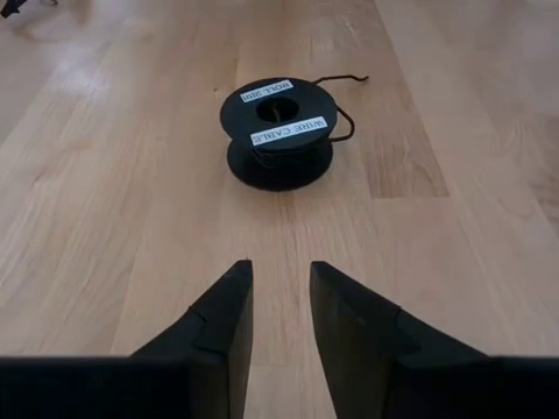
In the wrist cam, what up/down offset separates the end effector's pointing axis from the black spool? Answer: 3.5 cm up
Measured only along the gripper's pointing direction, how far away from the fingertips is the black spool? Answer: Around 13.5 cm
